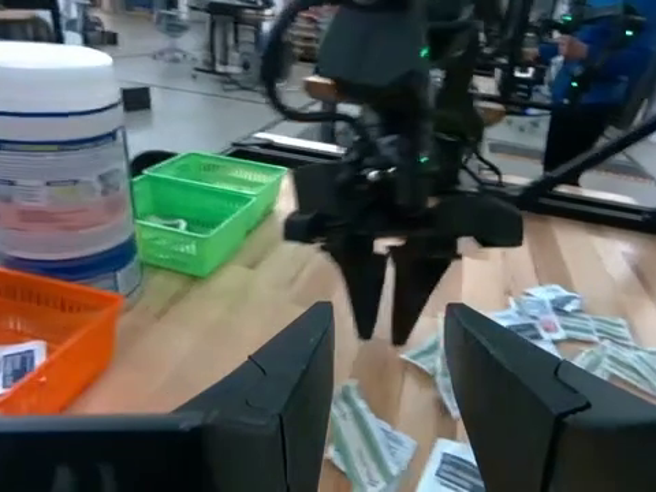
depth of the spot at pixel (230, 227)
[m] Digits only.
0.489
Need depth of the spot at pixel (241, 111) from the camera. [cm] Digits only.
446.7
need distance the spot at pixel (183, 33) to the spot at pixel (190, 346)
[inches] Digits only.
225.6
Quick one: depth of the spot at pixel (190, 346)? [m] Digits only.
0.385
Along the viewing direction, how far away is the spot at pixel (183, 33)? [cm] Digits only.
527.0
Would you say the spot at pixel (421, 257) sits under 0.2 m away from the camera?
Nope.
